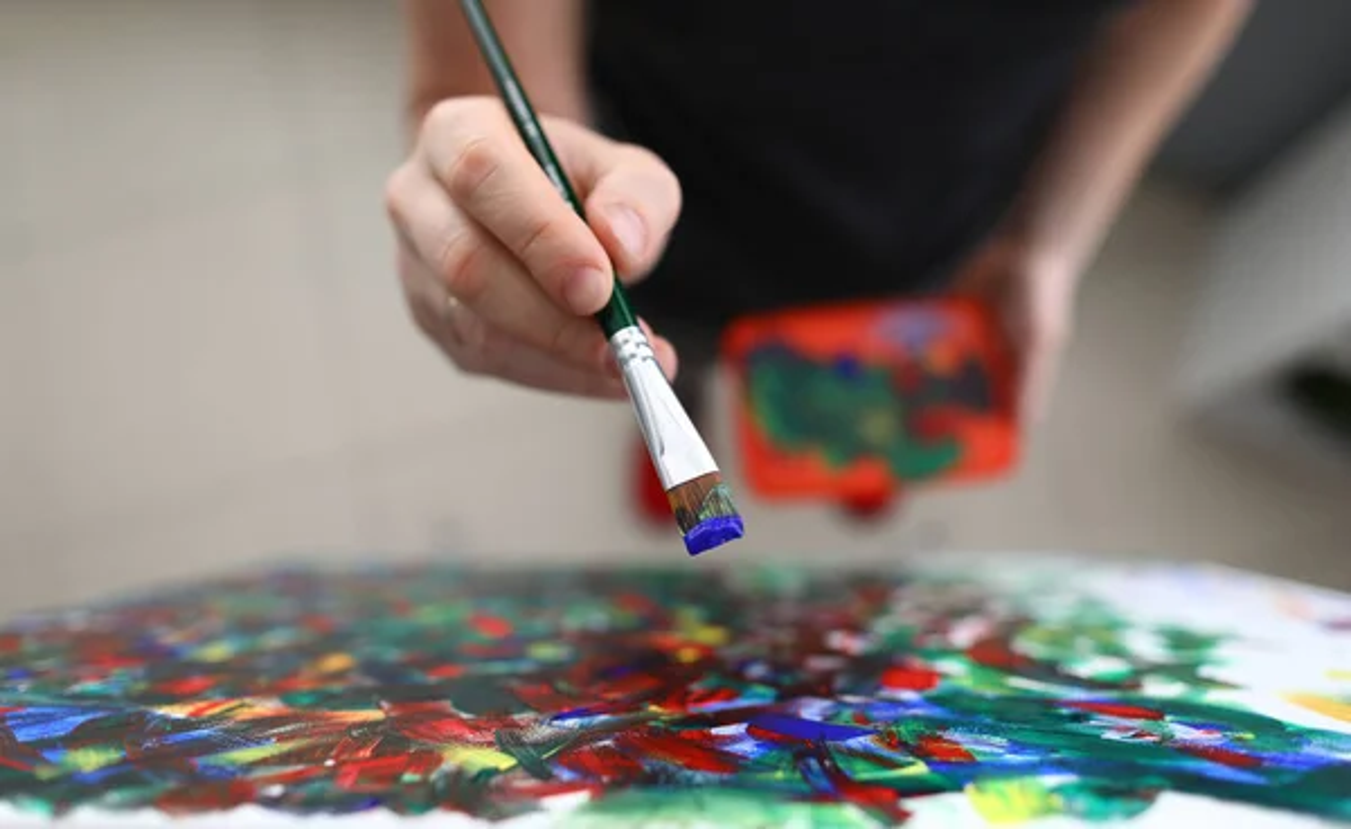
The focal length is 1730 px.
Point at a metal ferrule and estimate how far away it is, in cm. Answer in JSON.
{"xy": [660, 413], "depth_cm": 45.7}
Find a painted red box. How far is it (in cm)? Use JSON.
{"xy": [872, 397], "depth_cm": 98.4}
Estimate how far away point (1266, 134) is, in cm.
125.2
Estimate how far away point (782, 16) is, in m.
0.697
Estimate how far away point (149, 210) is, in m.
1.346
